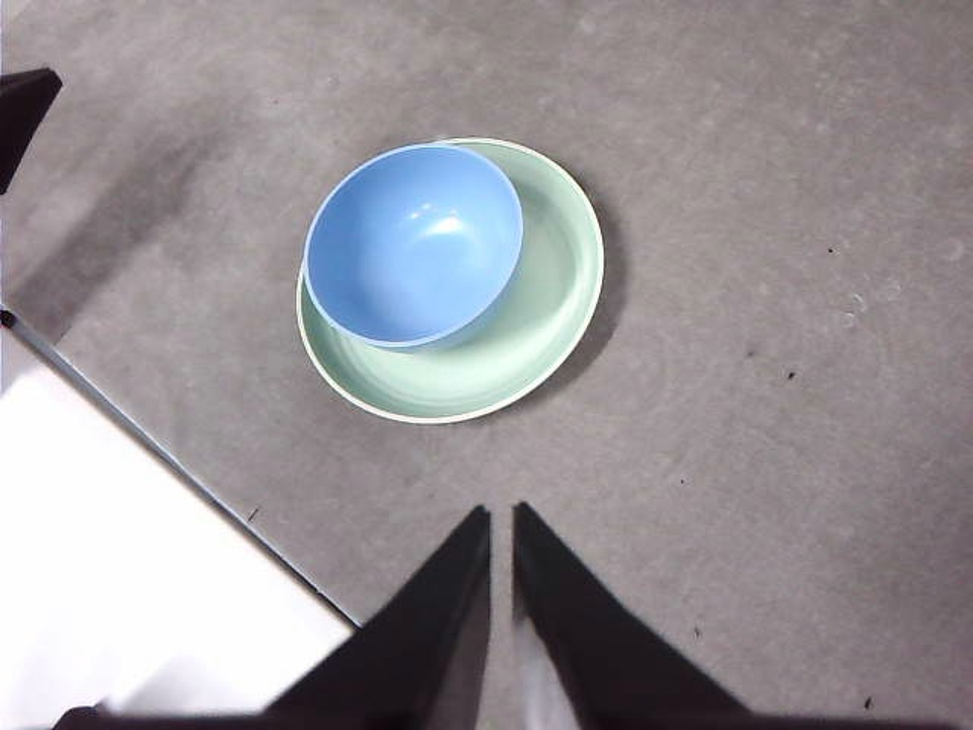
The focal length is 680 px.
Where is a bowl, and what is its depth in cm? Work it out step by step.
Pixel: (415, 242)
Edges: (365, 342), (462, 148)
Apparent size = sqrt((462 - 365)^2 + (342 - 148)^2) = 217 px
Real size ≈ 13.5 cm
Distance from the camera = focal length * real size / apparent size = 680 * 13.5 / 217 = 42.3 cm
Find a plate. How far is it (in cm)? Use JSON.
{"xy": [538, 304], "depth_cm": 43.1}
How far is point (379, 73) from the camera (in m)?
0.54
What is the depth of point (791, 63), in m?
0.46
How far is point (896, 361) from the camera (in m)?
0.38
